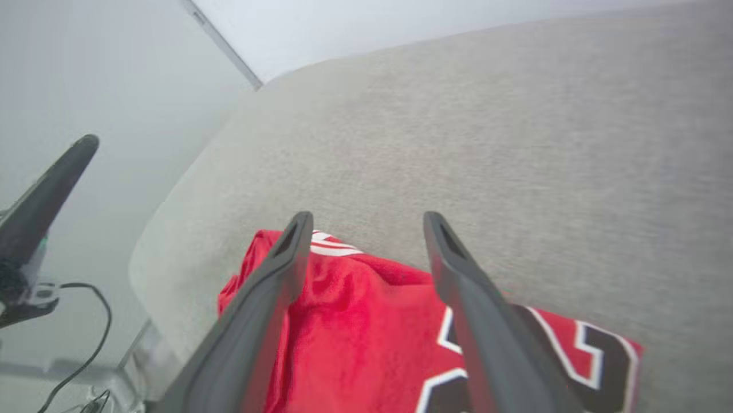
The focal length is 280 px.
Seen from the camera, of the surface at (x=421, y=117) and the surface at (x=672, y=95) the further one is the surface at (x=421, y=117).
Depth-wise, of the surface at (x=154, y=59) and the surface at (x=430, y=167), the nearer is the surface at (x=430, y=167).
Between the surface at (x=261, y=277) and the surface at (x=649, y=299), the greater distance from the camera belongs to the surface at (x=649, y=299).
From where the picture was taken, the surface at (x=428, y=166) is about 24.0 centimetres away.
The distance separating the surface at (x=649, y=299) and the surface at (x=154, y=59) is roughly 106.1 centimetres.
